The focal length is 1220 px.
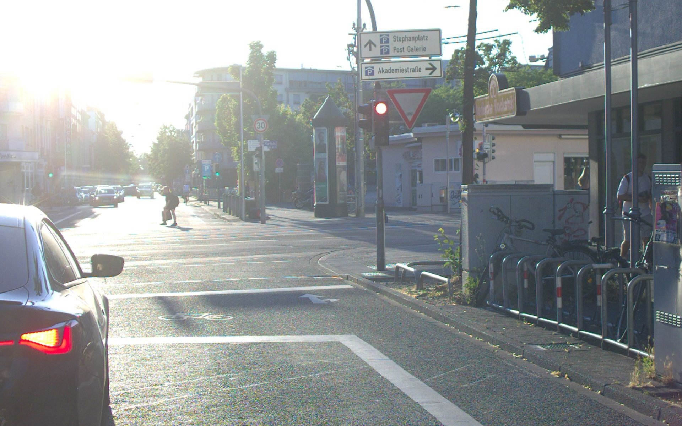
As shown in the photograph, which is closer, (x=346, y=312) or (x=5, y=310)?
(x=5, y=310)

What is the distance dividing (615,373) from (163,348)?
430 cm

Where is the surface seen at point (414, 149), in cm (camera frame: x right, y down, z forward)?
(423, -329, 6769)

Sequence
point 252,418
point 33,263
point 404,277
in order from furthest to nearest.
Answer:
point 404,277 → point 252,418 → point 33,263

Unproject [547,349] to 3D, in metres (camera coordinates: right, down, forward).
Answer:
(1.95, 1.31, 11.38)

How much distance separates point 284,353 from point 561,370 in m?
2.69

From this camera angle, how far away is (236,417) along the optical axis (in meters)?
8.17

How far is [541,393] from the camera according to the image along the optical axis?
931cm

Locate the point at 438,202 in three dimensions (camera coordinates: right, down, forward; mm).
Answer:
(4785, -298, 58210)

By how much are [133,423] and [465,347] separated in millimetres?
4773

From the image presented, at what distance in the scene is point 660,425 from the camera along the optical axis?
818 cm

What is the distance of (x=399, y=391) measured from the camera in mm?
9457

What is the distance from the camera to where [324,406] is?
8.64 m

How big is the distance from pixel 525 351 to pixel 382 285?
751 centimetres

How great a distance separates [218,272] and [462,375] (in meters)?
12.6

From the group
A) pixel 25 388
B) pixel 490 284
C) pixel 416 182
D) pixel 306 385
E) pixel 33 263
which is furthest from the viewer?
pixel 416 182

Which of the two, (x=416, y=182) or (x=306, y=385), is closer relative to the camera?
(x=306, y=385)

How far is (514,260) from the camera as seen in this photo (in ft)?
49.5

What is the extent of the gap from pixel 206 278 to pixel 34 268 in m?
15.5

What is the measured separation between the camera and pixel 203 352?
38.3 feet

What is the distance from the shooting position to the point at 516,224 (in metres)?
15.3

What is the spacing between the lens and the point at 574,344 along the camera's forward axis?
11.4 m

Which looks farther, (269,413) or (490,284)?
(490,284)
